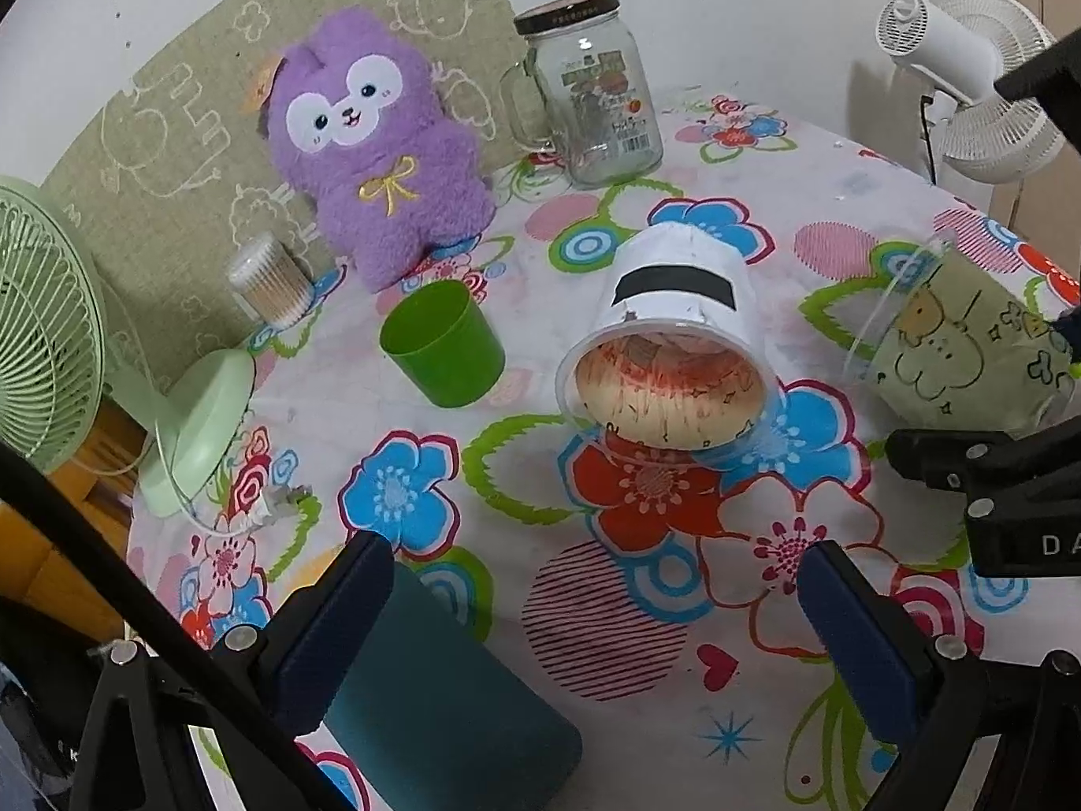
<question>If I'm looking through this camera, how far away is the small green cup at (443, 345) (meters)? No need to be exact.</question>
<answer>The range from the camera to the small green cup at (443, 345) is 0.21 m.</answer>
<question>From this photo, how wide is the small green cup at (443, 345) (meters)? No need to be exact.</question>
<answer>The true width of the small green cup at (443, 345) is 0.05 m.</answer>
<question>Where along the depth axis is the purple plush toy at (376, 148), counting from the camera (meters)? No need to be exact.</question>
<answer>Looking through the camera, the purple plush toy at (376, 148) is about 0.27 m away.</answer>
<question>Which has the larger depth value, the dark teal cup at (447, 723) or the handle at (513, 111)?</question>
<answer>Between the dark teal cup at (447, 723) and the handle at (513, 111), the one lying at greater depth is the handle.</answer>
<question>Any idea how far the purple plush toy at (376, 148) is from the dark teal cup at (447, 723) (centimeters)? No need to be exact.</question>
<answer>The purple plush toy at (376, 148) and the dark teal cup at (447, 723) sit about 32 cm from each other.</answer>
